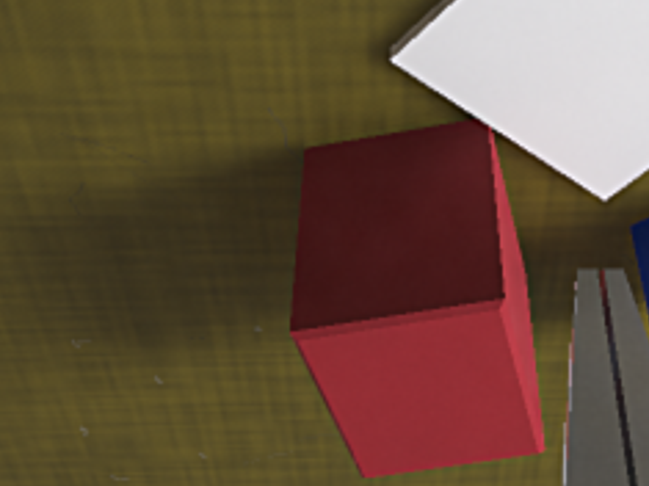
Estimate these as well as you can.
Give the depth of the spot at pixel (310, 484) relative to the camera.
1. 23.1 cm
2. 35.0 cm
2
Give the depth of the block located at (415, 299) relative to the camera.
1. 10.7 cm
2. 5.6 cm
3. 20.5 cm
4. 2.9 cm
3
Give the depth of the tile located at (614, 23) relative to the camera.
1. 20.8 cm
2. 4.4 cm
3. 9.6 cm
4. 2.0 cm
1
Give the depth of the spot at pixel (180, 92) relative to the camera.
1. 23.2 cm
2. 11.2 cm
1
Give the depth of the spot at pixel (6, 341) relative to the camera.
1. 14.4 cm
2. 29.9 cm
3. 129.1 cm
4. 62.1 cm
2
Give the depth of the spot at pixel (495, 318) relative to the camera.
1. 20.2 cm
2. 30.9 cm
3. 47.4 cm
1
